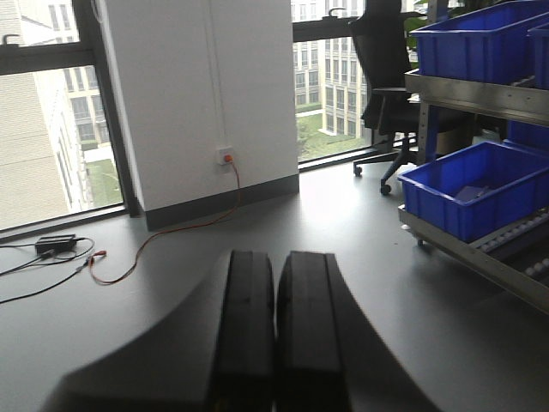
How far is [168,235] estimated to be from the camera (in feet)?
6.863

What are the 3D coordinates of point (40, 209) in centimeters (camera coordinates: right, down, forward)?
(-117.5, 11.7, 223.9)

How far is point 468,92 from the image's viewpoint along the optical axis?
53.15 inches

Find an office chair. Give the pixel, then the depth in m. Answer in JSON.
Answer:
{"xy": [382, 77], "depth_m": 2.455}

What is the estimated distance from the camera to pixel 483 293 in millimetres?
1496

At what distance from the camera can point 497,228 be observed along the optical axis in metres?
1.476

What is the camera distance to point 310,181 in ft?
8.487

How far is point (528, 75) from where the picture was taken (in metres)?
1.273

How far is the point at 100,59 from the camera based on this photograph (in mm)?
2071

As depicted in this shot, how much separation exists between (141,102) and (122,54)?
0.220m

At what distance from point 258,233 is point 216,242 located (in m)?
0.204

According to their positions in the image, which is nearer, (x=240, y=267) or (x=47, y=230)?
(x=240, y=267)

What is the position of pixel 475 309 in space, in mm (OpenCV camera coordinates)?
(697, 405, 1427)

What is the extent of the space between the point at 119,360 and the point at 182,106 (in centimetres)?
207.2

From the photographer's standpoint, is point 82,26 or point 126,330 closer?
point 126,330

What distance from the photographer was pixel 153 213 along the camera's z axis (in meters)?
2.144

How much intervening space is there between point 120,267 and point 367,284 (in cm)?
104.4

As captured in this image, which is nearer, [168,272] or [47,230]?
[168,272]
